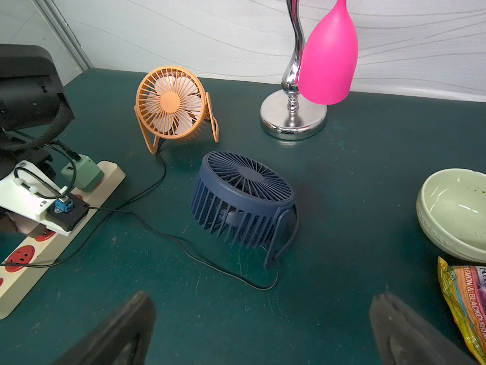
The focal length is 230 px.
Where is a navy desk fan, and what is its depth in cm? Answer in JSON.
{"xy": [242, 199], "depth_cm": 24.7}
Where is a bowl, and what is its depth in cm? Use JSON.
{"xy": [474, 217], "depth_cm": 31.8}
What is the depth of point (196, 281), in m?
0.321
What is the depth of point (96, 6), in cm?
62.2
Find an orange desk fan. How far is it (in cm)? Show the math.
Position in the image: (174, 106)
Edge pixels: (137, 120), (210, 98)
Size in pixels = sqrt((210 - 137)^2 + (120 - 98)^2) = 76 px
Real size: about 13.8 cm
Distance = focal length * real size / size in pixels = 230 * 13.8 / 76 = 41.8 cm
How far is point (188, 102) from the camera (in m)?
0.434
